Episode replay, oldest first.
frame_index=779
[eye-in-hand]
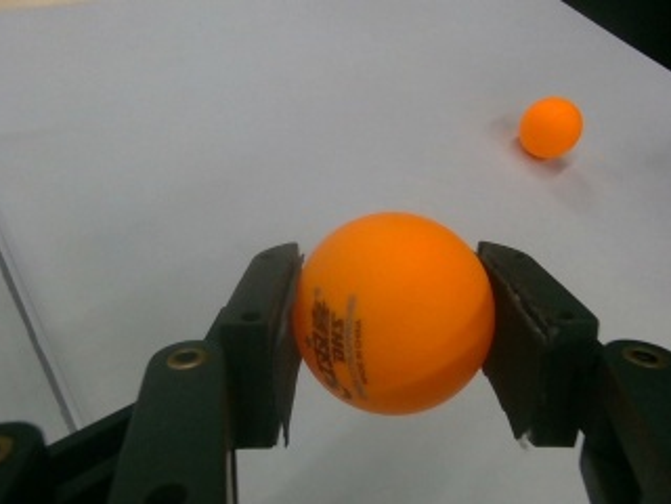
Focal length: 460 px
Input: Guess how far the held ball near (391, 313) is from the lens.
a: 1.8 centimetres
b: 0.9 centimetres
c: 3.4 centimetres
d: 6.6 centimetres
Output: d
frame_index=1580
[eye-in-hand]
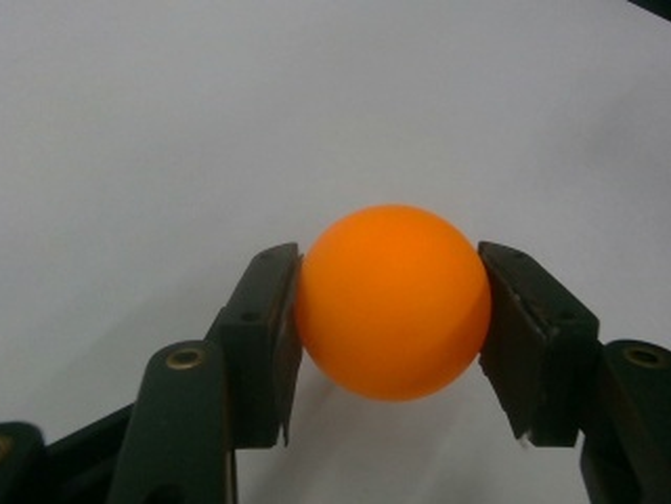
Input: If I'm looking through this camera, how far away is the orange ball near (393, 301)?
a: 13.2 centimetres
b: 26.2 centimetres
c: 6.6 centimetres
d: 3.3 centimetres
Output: c
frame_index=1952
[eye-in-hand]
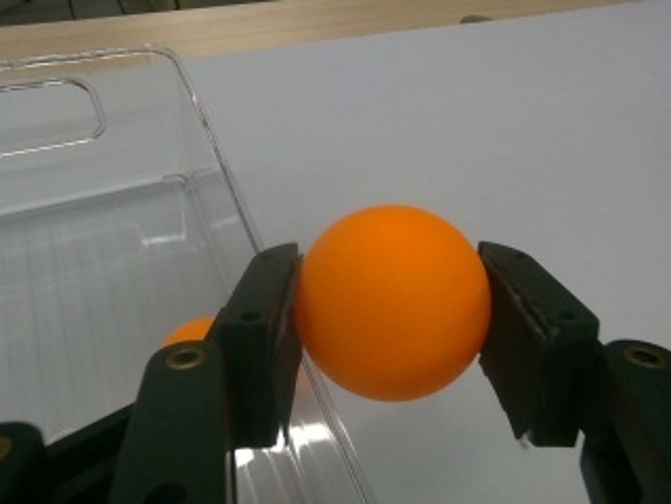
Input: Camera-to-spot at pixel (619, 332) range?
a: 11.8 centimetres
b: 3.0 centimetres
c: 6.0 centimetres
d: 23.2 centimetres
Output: d
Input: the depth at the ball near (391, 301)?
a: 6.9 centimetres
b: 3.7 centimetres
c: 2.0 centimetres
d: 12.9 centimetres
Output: a
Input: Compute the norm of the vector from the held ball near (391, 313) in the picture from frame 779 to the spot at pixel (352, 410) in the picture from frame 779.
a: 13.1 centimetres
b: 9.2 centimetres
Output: a
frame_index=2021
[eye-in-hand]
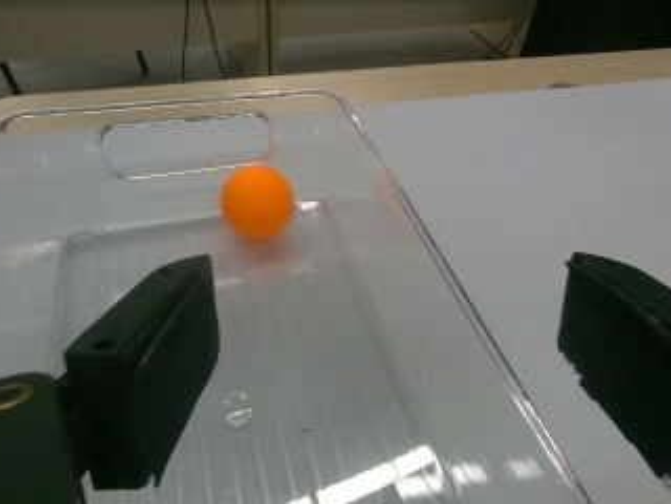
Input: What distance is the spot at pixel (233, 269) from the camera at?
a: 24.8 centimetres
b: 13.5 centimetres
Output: a
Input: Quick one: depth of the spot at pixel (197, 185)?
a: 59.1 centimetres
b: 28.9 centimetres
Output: b
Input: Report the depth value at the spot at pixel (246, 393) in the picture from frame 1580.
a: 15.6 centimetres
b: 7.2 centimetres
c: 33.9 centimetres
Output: b
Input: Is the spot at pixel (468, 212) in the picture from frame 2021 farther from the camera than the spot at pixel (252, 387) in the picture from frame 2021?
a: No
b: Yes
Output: b
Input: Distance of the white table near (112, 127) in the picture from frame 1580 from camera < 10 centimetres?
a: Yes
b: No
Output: b
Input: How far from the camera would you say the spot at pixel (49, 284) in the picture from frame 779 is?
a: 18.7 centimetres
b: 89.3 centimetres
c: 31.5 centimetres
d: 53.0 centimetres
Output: a
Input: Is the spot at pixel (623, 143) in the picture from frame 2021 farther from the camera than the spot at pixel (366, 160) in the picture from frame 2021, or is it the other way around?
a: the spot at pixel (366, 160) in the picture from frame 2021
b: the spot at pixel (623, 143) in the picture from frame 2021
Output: b
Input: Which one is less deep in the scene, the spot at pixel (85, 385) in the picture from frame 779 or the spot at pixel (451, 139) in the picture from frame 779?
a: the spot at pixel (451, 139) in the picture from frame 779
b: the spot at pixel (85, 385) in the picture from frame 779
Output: b
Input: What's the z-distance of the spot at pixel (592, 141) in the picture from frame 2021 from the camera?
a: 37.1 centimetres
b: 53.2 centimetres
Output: a
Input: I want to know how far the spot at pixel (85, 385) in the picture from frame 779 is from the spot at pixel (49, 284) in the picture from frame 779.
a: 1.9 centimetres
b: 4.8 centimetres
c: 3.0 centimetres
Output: b
